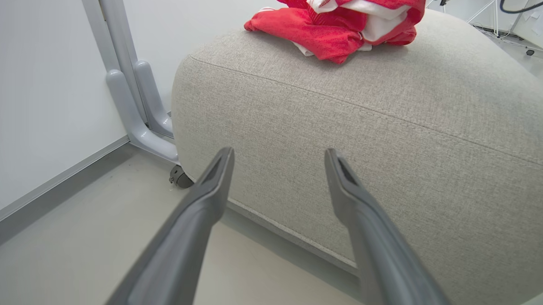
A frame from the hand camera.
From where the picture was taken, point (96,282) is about 36.9 cm away.
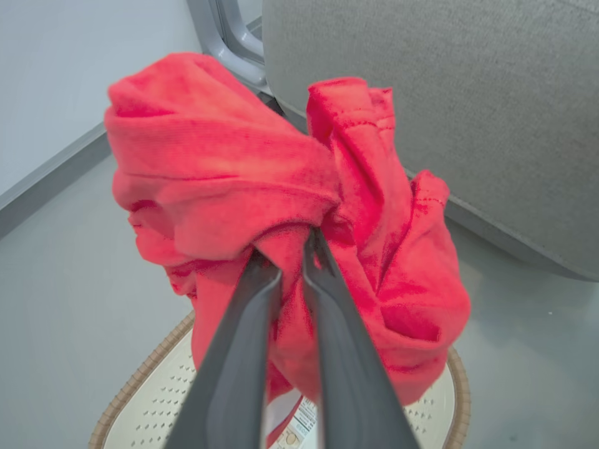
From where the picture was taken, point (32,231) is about 49.6 cm away.
